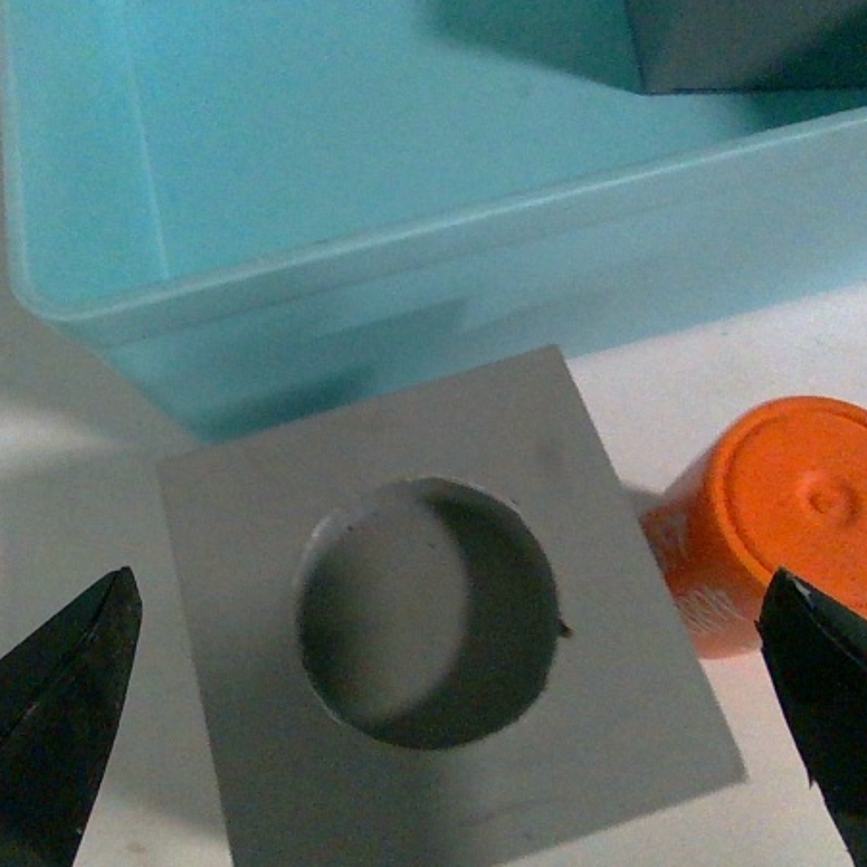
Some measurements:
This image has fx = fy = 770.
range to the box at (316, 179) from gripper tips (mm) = 215
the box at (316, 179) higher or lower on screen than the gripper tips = higher
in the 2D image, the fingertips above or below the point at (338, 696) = above
